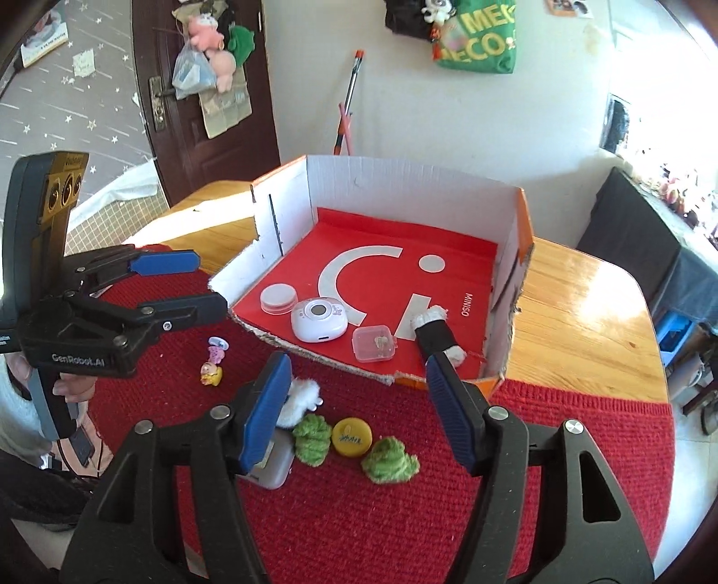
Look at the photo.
- What distance separates the red knitted mat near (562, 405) from the camera? No need to be exact.
- That's 18 centimetres.
- In the real world, how wide is the white round jar? No need to be exact.
- Roughly 4 centimetres.
- Between the wooden table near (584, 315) and the white fluffy star, what's closest to the camera?
- The white fluffy star, by the look of it.
- Estimate the real-world distance between the small doll near (212, 361) and the white round jar near (278, 298). No need to be exact.
- I get 9 centimetres.
- How far away from the viewer does the white round jar sit? No need to be exact.
- Somewhere near 27 centimetres.
